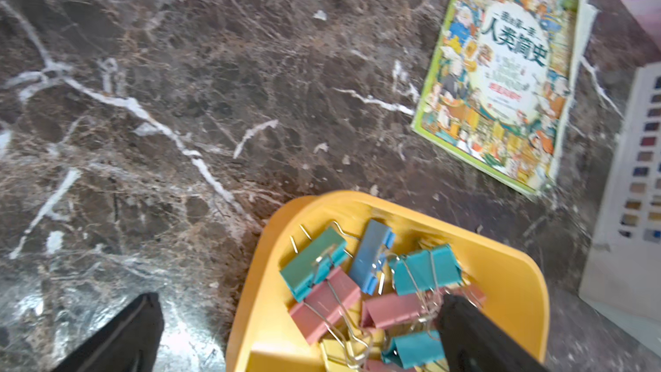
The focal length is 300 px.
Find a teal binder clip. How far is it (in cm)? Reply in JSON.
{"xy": [322, 256], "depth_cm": 21.7}
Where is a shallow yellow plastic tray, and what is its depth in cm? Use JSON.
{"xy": [275, 367], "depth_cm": 21.5}
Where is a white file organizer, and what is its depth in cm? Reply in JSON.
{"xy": [635, 258], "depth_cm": 33.1}
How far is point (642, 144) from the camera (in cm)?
37.5
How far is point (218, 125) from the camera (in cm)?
21.1
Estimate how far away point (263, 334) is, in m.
0.217
